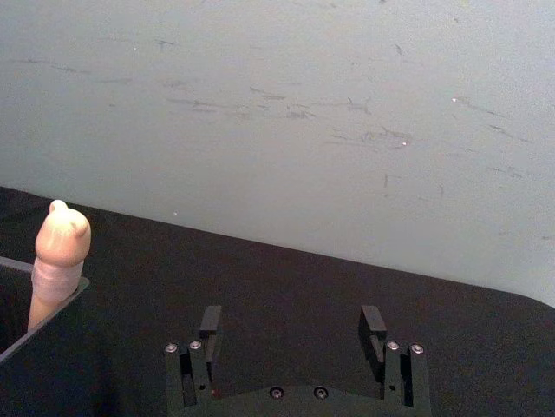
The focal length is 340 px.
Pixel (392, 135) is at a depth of 14 inches.
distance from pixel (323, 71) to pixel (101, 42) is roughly 10 inches
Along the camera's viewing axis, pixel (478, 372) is 12 inches out.
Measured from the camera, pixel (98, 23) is 15 inches away.
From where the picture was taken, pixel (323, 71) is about 14 inches away.
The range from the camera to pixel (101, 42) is 15 inches.
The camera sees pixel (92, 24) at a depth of 15 inches.
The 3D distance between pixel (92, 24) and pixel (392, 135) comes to 14 inches.
